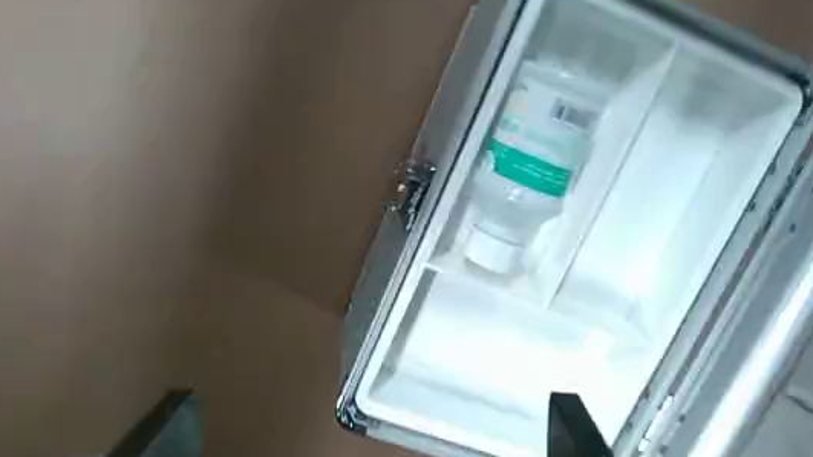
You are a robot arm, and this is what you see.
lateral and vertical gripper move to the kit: right 11.4 cm and up 0.7 cm
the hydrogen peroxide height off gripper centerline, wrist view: up 5.7 cm
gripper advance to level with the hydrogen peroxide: 11.9 cm
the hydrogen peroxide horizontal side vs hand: right
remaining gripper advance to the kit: 17.4 cm
